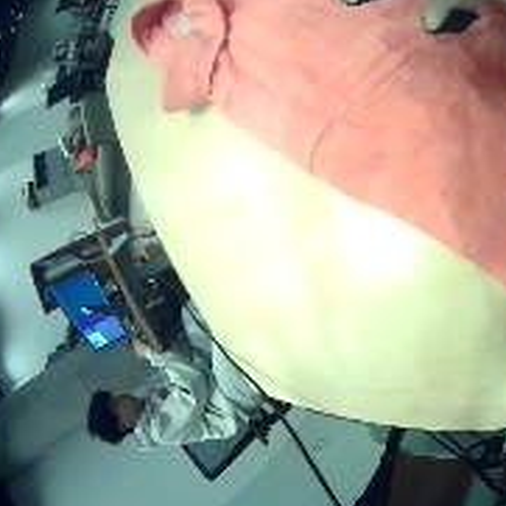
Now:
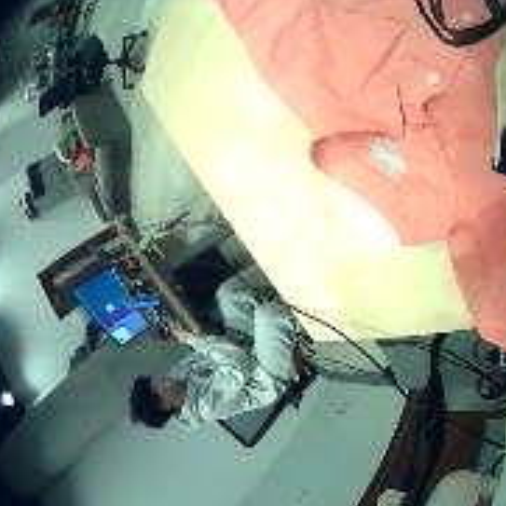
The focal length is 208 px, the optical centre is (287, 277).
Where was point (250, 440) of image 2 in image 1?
[213, 469]
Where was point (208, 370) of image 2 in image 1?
[166, 391]
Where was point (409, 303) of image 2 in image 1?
[360, 383]
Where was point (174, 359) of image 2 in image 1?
[146, 372]
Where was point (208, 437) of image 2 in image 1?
[169, 459]
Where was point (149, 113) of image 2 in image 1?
hidden
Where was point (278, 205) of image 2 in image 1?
[183, 209]
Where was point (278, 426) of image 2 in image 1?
[243, 459]
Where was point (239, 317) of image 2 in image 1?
[202, 341]
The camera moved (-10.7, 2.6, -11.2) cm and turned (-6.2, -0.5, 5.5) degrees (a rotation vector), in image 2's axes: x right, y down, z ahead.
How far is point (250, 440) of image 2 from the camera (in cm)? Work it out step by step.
In image 1: (213, 469)
Lens distortion: too large to triangulate
Estimated depth ≈ 106.9 cm
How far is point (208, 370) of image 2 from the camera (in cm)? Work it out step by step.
In image 1: (166, 391)
Lens distortion: too large to triangulate
Estimated depth ≈ 103.4 cm
